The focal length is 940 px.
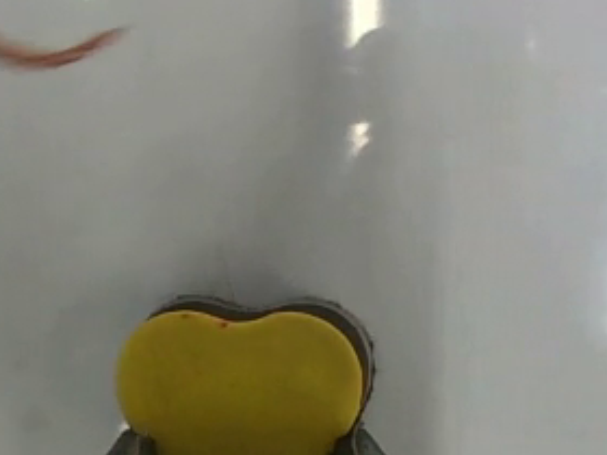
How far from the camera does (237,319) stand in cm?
13.7

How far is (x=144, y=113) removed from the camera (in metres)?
0.15

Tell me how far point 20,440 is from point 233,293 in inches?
1.81

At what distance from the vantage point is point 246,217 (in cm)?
14.7

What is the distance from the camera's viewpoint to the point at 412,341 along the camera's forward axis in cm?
14.6

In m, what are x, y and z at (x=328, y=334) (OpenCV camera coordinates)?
(0.003, 0.016, 0.133)

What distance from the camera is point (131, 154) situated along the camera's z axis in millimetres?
148

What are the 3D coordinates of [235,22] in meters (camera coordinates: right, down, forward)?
(-0.010, -0.030, 0.144)

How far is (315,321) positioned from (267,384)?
1.2 centimetres

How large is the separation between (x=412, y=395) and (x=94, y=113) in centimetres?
6.7

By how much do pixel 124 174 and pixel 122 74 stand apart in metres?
0.01

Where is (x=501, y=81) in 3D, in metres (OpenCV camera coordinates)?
(0.028, -0.021, 0.140)

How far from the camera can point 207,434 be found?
135 millimetres

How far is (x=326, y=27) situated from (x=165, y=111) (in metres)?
0.03

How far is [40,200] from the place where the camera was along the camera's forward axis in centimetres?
15.1

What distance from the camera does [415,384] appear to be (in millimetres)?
147

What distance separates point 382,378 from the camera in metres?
0.15

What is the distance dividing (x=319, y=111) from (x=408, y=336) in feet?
0.12
